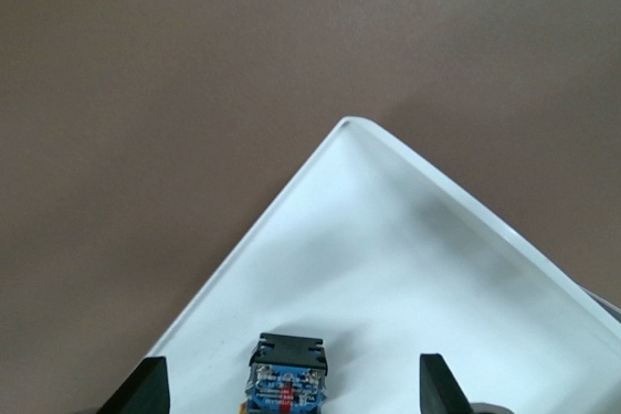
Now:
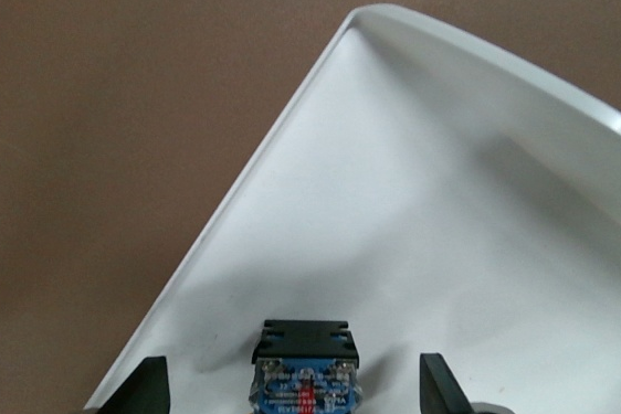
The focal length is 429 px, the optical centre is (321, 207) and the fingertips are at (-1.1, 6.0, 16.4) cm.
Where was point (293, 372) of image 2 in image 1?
[279, 375]
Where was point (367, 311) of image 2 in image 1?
[336, 332]
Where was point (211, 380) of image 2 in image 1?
[216, 374]
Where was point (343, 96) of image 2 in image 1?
[332, 172]
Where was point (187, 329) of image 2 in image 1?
[201, 335]
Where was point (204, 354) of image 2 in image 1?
[213, 355]
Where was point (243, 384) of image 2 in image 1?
[241, 380]
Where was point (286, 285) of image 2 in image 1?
[279, 307]
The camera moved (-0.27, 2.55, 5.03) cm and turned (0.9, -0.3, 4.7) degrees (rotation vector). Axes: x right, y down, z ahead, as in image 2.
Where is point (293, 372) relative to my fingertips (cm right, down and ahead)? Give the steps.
Same point in image 1: (279, 375)
Lens distortion: small
With the camera's turn undone = (279, 375) rotated by (-0.9, 0.3, -4.7) degrees = (295, 386)
Disparity in y = 386 - 372 = 14 px
Pixels from centre = 386 - 207 = 179 px
Depth = (focal length · move down - pixels from centre · move ahead) / disparity = (429 · 2.55 - 179 · 5.03) / 14 = (1093.95 - 900.37) / 14 = 193.58 / 14 = 13.8 cm
Right of the camera = (x - centre x) · depth / focal length = (293 - 321) · 13.8 / 429 = -0.9 cm
Down from the camera = (y - centre y) · depth / focal length = (372 - 207) · 13.8 / 429 = 5.3 cm
Offset = (right, down, depth) - fingertips = (-0.9, 5.3, 13.8) - (-1.1, 6.0, 16.4) = (0.2, -0.7, -2.6) cm
Between the fingers? maybe
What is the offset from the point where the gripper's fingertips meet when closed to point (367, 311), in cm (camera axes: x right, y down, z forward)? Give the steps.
Same point in image 1: (336, 332)
Lens distortion: small
With the camera's turn undone = (336, 332) rotated by (-0.9, 0.3, -4.7) degrees = (349, 338)
Disparity in y = 338 - 311 = 27 px
Pixels from centre = 338 - 207 = 131 px
Depth = (focal length · move down - pixels from centre · move ahead) / disparity = (429 · 2.55 - 131 · 5.03) / 27 = (1093.95 - 658.93) / 27 = 435.02 / 27 = 16.1 cm
Right of the camera = (x - centre x) · depth / focal length = (367 - 321) · 16.1 / 429 = 1.7 cm
Down from the camera = (y - centre y) · depth / focal length = (311 - 207) · 16.1 / 429 = 3.9 cm
Offset = (right, down, depth) - fingertips = (1.7, 3.9, 16.1) - (-1.1, 6.0, 16.4) = (2.8, -2.1, -0.3) cm
Between the fingers? no
